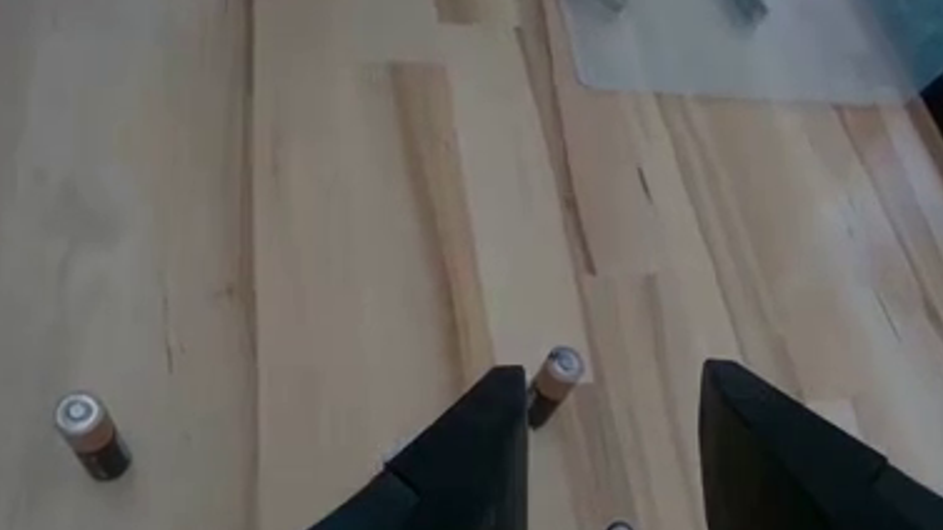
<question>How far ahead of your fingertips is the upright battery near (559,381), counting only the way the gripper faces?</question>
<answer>About 6.1 inches, forward only.</answer>
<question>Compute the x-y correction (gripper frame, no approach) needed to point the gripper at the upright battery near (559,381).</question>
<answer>Move the gripper 0.1 inches right and 3.3 inches down.</answer>
